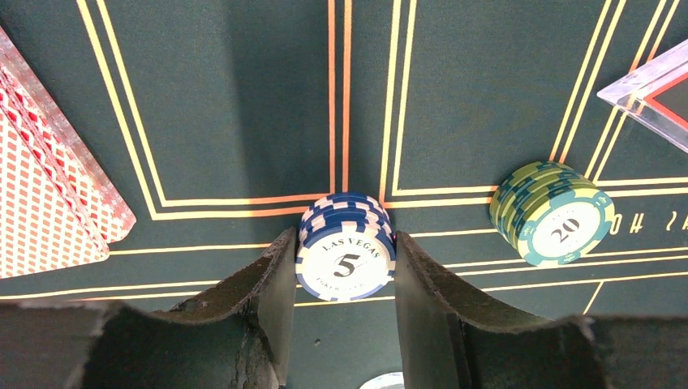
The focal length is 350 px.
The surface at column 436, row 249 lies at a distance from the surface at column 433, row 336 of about 91 mm.
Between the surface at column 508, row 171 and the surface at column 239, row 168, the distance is 109 mm.
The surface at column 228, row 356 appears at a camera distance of 53 mm.
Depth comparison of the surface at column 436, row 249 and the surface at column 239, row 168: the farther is the surface at column 436, row 249.
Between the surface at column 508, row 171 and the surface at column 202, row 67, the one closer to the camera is the surface at column 202, row 67.
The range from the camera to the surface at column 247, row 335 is 61 mm.
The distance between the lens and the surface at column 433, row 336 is 77 mm.
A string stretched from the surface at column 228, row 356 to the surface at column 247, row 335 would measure 8 mm.
